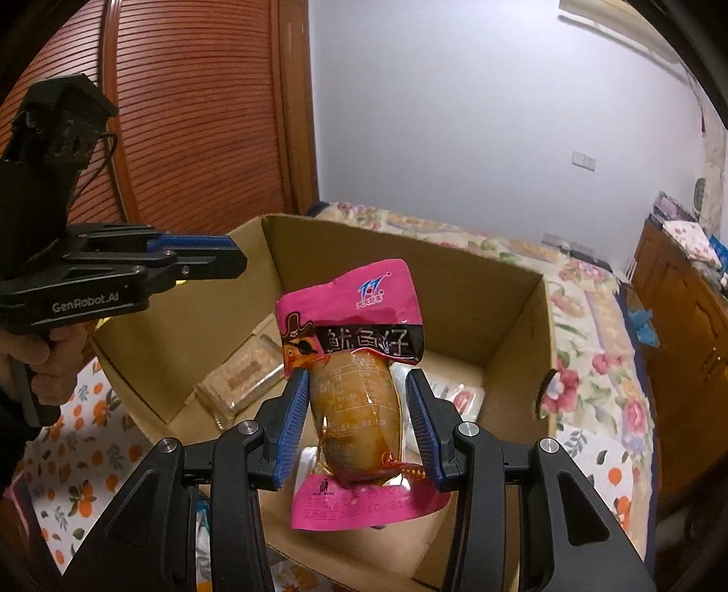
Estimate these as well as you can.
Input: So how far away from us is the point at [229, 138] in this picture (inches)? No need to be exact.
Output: 31 inches
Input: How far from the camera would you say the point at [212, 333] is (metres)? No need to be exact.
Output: 0.27 metres
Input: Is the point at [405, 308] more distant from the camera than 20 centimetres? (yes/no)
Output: no
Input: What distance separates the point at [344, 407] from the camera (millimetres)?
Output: 88 millimetres
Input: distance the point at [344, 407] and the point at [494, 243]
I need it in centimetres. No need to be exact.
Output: 117 centimetres
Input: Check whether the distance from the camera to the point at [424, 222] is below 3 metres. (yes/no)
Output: yes
